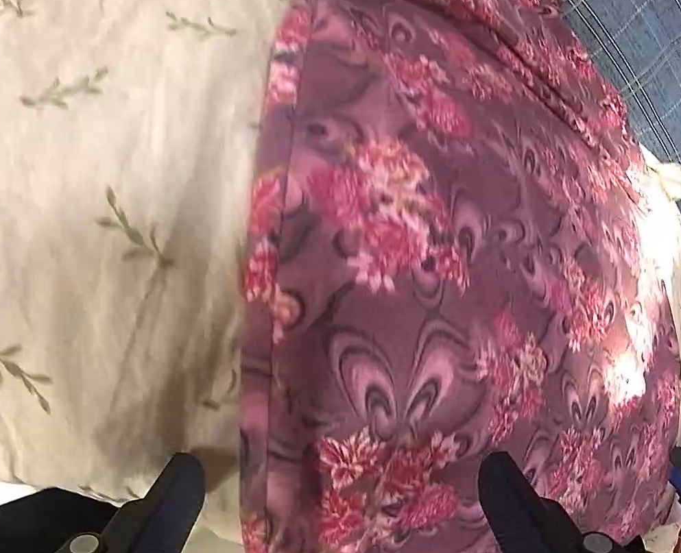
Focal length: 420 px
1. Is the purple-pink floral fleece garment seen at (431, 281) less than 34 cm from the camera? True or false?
true
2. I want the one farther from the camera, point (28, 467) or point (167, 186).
point (167, 186)
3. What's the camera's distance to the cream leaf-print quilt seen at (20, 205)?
approx. 7.9 cm
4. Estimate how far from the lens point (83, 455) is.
approx. 7.7 cm
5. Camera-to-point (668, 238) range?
approx. 46.0 cm
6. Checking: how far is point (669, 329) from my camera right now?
approx. 33.1 cm
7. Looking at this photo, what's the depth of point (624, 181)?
approx. 34.0 cm
